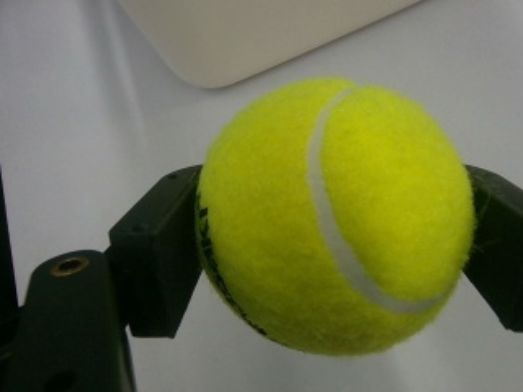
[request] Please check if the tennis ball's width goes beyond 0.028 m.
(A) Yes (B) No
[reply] A
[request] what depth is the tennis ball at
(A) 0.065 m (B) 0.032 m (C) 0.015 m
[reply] A
